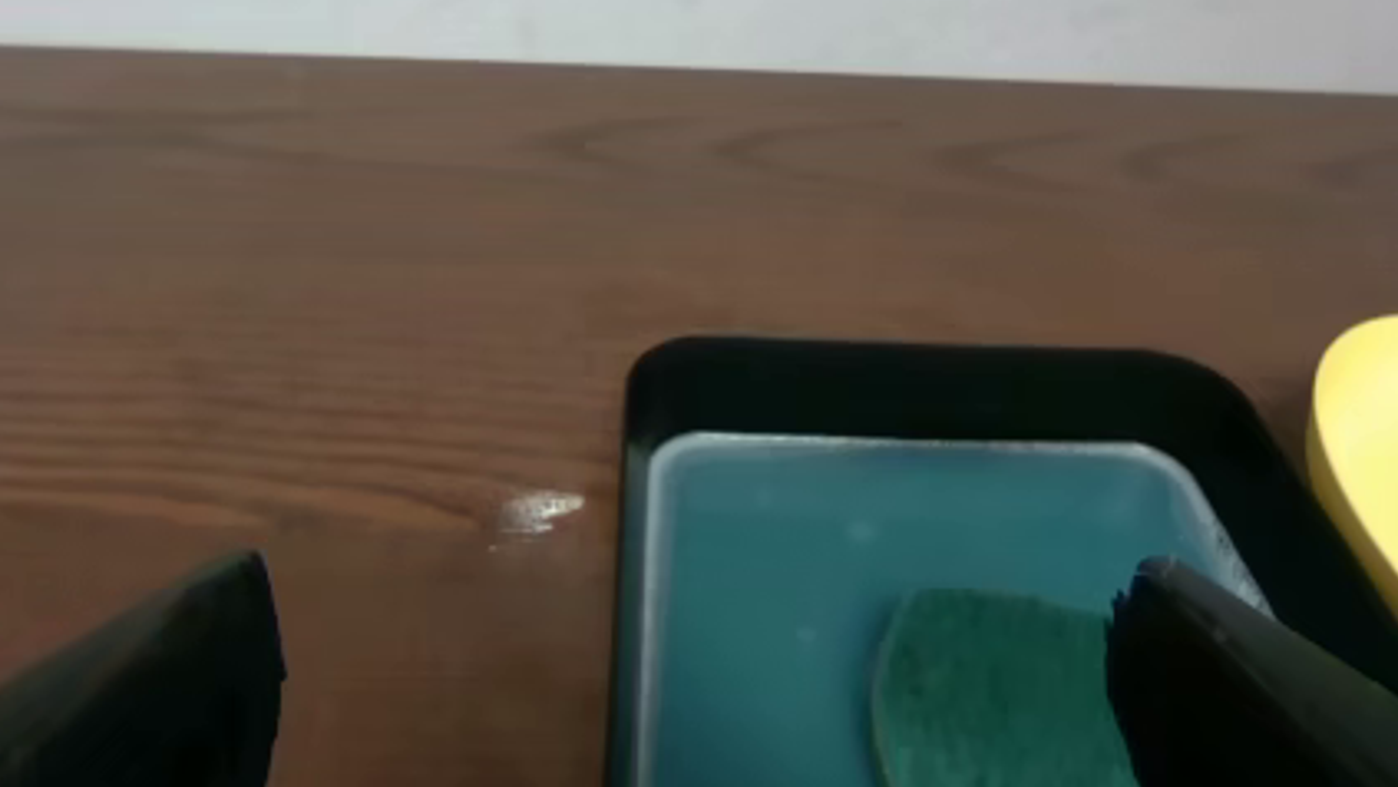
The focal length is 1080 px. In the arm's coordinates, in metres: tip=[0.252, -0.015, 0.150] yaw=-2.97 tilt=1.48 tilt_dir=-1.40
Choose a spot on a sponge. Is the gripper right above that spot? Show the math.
Sponge: pixel (1003, 755)
Spot straight below the gripper: below the image
Error right in the image ~ 0.075 m
Error up in the image ~ 0.078 m
Image right, in the arm's axes = (cos(yaw), sin(yaw)) = (cos(-2.97), sin(-2.97)) = (-0.985, -0.171)
Image up, in the arm's axes = (-sin(yaw), cos(yaw)) = (0.171, -0.985)
Move = error right * image right + error up * image up = 0.075 * (-0.985, -0.171) + 0.078 * (0.171, -0.985) = (-0.061, -0.090) m
Goal = tip + move = (0.252, -0.015) + (-0.061, -0.090) = (0.191, -0.105) m
Distance to move = sqrt((-0.061)**2 + (-0.090)**2) = 0.109 m
Lined up (within 0.02 m)? 0.109 >= 0.02, so no
